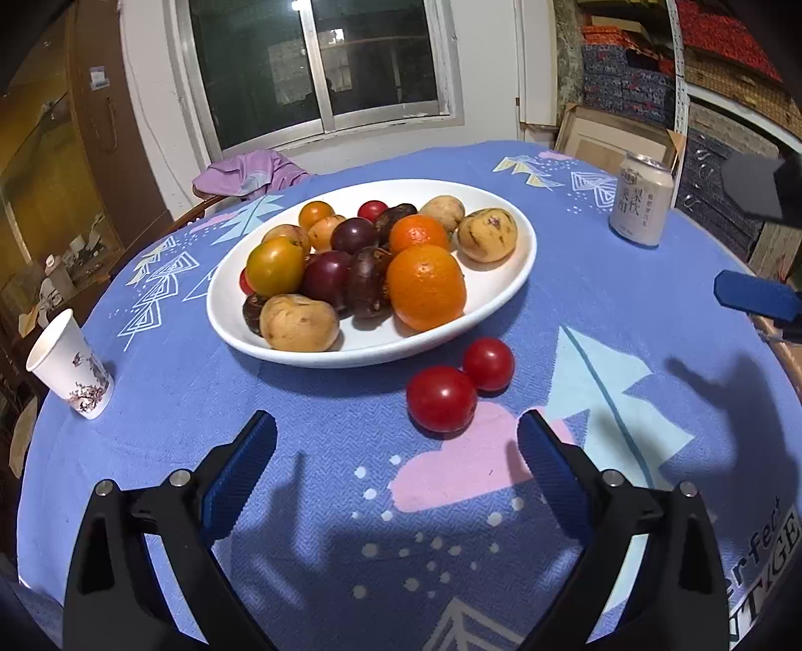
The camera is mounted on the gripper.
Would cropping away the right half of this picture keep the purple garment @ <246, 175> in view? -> yes
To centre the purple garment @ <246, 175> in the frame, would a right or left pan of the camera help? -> left
